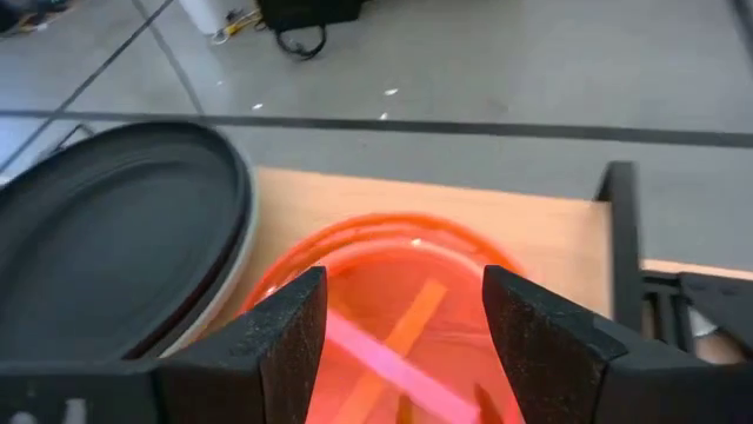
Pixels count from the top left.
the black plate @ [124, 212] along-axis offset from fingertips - 0.155m
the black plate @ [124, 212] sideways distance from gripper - 0.187m left
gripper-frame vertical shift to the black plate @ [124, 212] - 0.037m down
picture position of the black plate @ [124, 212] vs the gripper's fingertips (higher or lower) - higher
